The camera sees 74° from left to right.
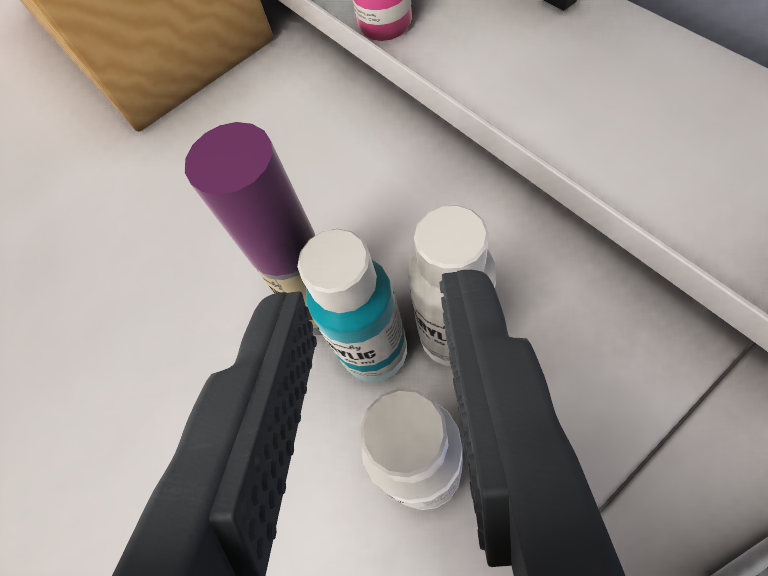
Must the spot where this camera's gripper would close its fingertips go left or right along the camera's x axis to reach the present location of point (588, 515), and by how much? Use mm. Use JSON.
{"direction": "right", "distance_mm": 25}

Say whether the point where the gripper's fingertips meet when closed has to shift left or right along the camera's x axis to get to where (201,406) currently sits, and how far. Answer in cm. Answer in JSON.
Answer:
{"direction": "left", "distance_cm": 2.9}

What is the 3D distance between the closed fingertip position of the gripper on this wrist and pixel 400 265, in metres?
0.15

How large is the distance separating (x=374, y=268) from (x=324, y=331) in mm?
31

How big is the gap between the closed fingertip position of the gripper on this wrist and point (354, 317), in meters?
0.05

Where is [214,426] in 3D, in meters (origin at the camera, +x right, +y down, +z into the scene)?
(-0.027, 0.022, 0.081)

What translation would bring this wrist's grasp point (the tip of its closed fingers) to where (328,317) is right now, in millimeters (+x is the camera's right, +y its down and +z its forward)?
(-19, 13, 54)

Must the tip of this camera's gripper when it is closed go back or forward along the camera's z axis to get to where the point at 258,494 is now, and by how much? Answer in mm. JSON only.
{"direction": "back", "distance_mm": 60}

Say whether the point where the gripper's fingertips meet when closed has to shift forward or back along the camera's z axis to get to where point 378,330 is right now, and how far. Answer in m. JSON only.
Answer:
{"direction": "forward", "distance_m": 0.063}

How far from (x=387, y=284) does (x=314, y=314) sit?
3.0cm

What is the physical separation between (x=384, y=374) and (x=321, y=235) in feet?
0.30

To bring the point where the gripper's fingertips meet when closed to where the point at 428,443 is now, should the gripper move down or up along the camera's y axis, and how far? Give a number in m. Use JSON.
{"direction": "down", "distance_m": 0.046}

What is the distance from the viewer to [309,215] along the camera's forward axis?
303mm

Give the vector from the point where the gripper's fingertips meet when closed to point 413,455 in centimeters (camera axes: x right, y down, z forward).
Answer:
(1.0, 4.9, 0.7)

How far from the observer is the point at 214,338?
27.6cm

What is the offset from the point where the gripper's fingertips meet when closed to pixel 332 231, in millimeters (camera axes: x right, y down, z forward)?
(-16, -17, 43)

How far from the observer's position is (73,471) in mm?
254

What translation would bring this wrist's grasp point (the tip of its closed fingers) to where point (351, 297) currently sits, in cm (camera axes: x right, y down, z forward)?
(-0.9, 0.6, 4.0)

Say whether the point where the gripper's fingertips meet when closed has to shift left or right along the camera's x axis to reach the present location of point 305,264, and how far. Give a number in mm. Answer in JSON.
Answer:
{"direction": "left", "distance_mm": 25}

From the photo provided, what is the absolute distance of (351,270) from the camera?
0.17 meters
